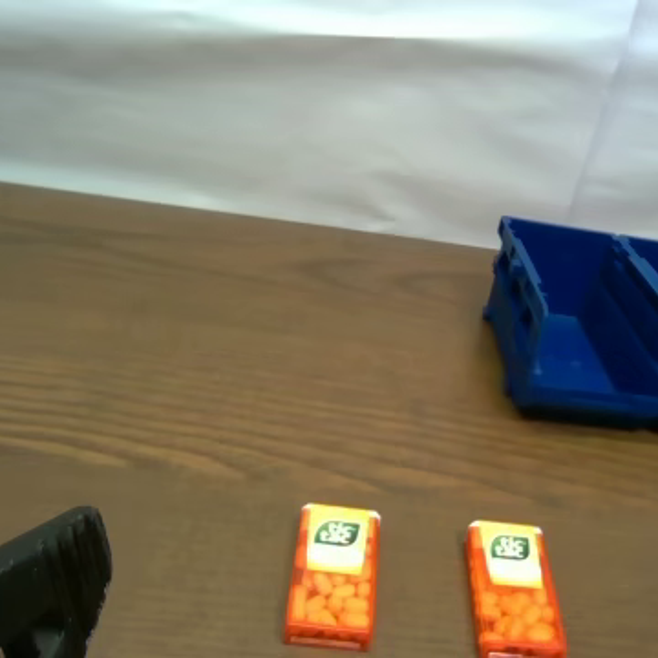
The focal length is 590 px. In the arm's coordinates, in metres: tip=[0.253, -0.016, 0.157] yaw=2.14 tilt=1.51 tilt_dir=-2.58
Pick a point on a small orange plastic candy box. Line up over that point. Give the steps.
Small orange plastic candy box: at (335, 563)
Where the gripper would land: below the picture
Offset right in the picture: about -0.005 m
Offset up in the picture: about 0.111 m
Picture right, in the arm's axes = (cos(yaw), sin(yaw)) = (cos(2.14), sin(2.14)) = (-0.539, 0.842)
Picture up, in the arm's axes = (-sin(yaw), cos(yaw)) = (-0.842, -0.539)
Move = offset right * picture right + offset up * picture up = -0.005 * (-0.539, 0.842) + 0.111 * (-0.842, -0.539) = (-0.091, -0.064) m
Target = tip + move = (0.253, -0.016) + (-0.091, -0.064) = (0.162, -0.080) m
Length of the move = sqrt((-0.091)^2 + (-0.064)^2) = 0.111 m
Already lined up (within 0.02 m)? 0.111 >= 0.02, so no
